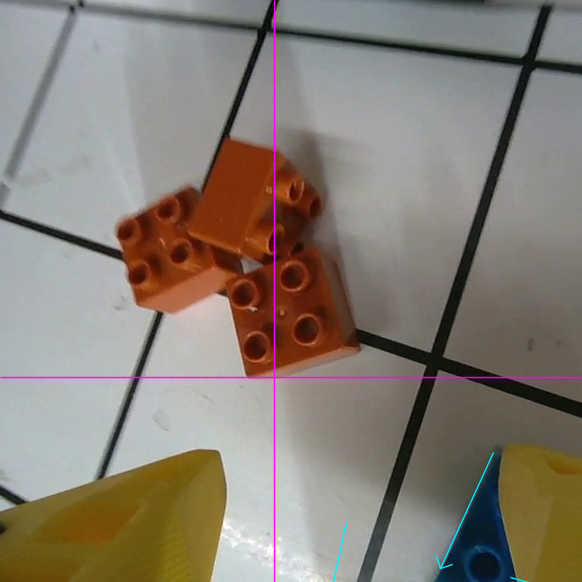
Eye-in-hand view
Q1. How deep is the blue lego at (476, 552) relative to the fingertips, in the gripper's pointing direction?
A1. 0.7 centimetres.

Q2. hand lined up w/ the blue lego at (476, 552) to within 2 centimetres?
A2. No.

